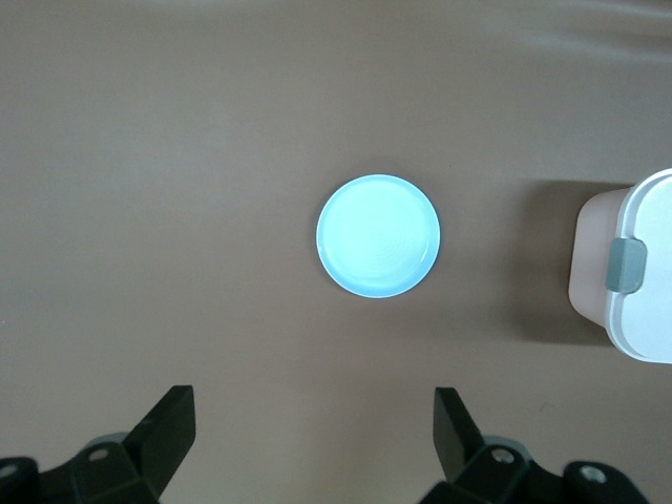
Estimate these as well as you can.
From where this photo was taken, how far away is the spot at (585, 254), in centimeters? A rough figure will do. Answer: 58 cm
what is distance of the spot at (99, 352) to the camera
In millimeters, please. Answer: 647 mm
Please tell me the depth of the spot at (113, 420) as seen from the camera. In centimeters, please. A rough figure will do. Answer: 66 cm
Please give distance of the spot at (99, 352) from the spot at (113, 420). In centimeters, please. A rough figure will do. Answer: 12 cm
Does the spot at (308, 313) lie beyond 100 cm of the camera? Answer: no
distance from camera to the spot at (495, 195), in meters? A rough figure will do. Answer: 0.62 m
